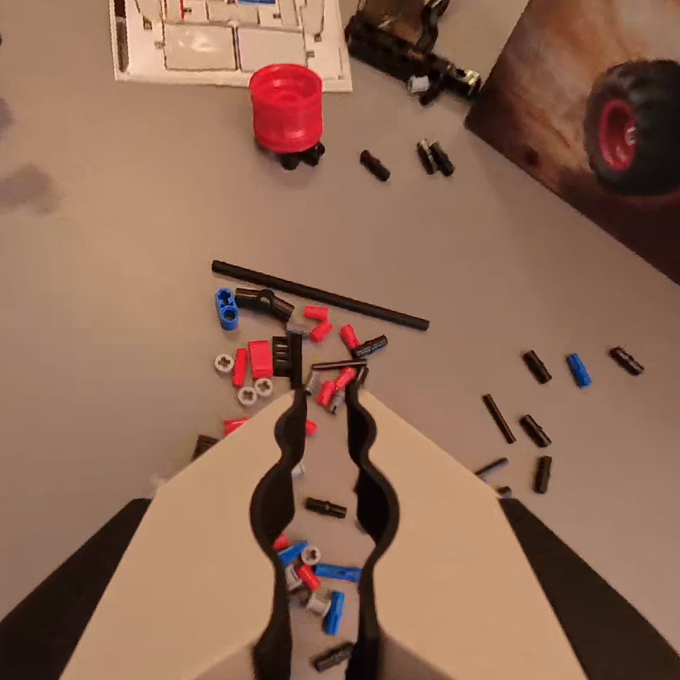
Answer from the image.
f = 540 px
> The surface at (411, 648) — depth?
A: 0.030m
B: 0.043m
C: 0.062m
C
> The surface at (45, 646) to the surface at (436, 420), how far?
A: 0.383m
B: 0.089m
C: 0.185m
D: 0.792m
C
> The surface at (479, 471) further away than the surface at (45, 646)?
A: No
B: Yes
B
